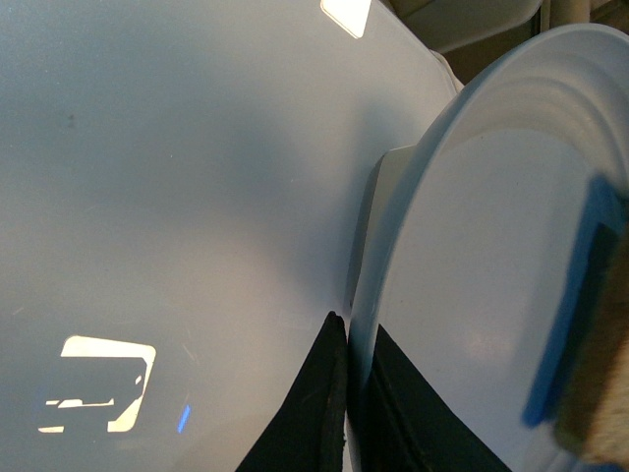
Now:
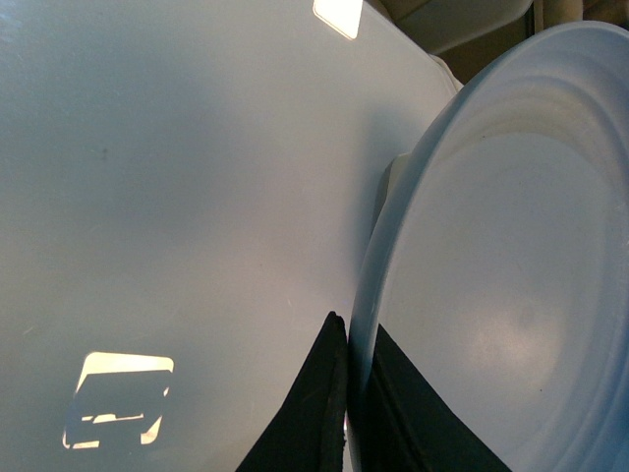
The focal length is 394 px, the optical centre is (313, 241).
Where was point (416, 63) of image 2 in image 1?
[416, 59]
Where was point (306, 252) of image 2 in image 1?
[292, 244]
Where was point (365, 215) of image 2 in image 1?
[355, 210]
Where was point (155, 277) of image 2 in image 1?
[132, 261]
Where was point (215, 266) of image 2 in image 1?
[196, 254]
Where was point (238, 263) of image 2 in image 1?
[220, 251]
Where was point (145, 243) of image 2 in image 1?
[124, 225]
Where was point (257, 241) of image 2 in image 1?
[242, 230]
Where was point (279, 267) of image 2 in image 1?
[264, 258]
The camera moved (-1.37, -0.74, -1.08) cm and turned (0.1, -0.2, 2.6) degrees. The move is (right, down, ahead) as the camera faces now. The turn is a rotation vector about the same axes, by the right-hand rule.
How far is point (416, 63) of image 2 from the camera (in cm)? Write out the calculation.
In image 1: (416, 59)
Lens distortion: small
Without the rotation = (416, 59) rotated by (-0.1, 0.2, -2.6) degrees = (409, 55)
Parallax in y = 55 - 63 = -8 px, too small to triangulate
Depth by eye ≈ 63.6 cm
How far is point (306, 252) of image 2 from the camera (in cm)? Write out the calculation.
In image 1: (292, 244)
Lens distortion: small
Without the rotation = (292, 244) rotated by (-0.1, 0.2, -2.6) degrees = (294, 246)
Parallax in x = 294 - 306 = -12 px
Pixels from centre = 294 - 313 = -19 px
Depth = (focal length × move right - pixels from centre × move ahead) / parallax = (394 × (-1.37) - (-19) × (-1.08)) / (-12) = (-539.78 - 20.52) / (-12) = -560.3 / (-12) = 46.7 cm
